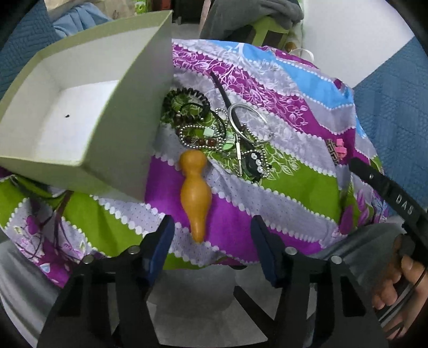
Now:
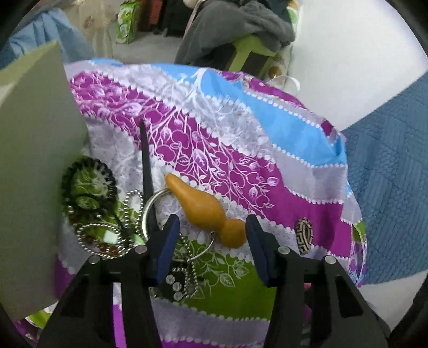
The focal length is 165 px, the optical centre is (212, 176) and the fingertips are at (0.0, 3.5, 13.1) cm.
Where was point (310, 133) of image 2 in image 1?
[325, 85]
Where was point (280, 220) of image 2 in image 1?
[314, 132]
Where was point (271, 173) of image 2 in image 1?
[302, 103]
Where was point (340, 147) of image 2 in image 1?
[348, 93]
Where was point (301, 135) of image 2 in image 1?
[318, 86]
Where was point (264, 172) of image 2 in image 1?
[297, 103]
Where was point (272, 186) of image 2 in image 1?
[304, 111]
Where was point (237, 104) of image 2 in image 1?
[272, 64]
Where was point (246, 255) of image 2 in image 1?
[296, 155]
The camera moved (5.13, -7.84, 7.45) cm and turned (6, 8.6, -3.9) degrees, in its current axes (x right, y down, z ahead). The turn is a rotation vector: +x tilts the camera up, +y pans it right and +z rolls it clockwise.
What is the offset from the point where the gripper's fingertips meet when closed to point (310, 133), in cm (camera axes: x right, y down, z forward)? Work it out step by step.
In image 1: (325, 85)
Lens distortion: too large to triangulate
Depth: about 21.8 cm
Right of the camera: about 15.4 cm
Down from the camera: about -6.7 cm
From the fingertips = (right, down, depth) - fingertips = (15.4, -6.7, 21.8) - (0.0, 3.5, 13.1) = (15.4, -10.2, 8.7) cm
Between the fingers? no
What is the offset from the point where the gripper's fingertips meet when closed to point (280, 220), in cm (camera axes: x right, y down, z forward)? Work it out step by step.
In image 1: (314, 132)
Lens distortion: too large to triangulate
Depth: about 15.7 cm
Right of the camera: about 7.2 cm
Down from the camera: about 4.6 cm
From the fingertips = (right, down, depth) - fingertips = (7.2, 4.6, 15.7) - (0.0, 3.5, 13.1) = (7.2, 1.1, 2.6) cm
Between the fingers? no
